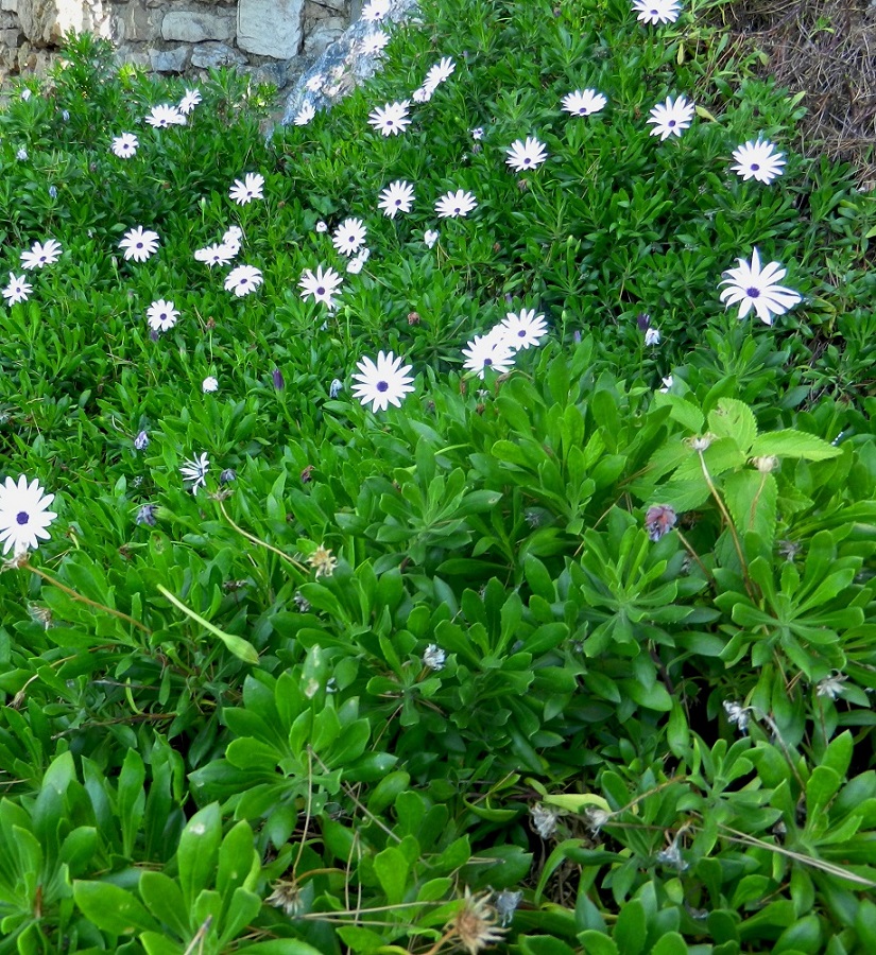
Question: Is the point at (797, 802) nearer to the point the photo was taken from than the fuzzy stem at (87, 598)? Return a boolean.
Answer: True

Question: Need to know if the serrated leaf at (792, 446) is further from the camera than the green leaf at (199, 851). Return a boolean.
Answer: True

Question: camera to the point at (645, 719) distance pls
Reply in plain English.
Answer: Looks like 889 millimetres.

